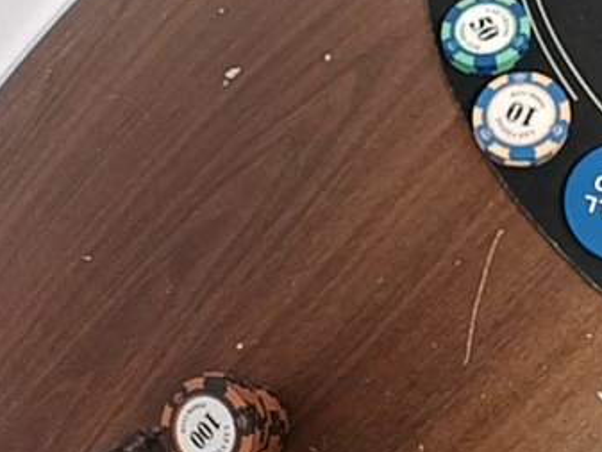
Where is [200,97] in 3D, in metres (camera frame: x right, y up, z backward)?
(-0.055, 0.068, -0.318)

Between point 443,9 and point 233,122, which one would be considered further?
point 233,122

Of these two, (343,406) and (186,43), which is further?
(186,43)

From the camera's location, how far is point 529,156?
0.724ft

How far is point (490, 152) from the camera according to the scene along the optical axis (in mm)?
229

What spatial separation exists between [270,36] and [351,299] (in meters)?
0.15

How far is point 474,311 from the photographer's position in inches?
8.89

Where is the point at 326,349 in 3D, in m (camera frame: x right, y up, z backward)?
(0.010, -0.051, -0.248)

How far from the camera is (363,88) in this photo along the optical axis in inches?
10.88

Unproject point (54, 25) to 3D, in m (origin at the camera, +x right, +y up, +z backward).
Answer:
(-0.187, 0.141, -0.406)

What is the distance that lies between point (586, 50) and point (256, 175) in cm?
16.3

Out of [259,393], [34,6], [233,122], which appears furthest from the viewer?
[34,6]

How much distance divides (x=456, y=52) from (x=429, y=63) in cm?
2.0

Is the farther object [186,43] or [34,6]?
[34,6]

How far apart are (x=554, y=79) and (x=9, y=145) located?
34.4 cm

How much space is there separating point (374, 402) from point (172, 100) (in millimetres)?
195

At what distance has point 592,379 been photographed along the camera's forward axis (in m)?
0.20

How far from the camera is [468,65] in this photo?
243mm

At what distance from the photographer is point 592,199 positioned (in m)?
0.21

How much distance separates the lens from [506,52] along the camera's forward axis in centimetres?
23.7

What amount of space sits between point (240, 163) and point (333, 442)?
13.8 cm

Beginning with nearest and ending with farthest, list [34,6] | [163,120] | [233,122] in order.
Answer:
[233,122], [163,120], [34,6]

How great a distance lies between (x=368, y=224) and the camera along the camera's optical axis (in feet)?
0.84
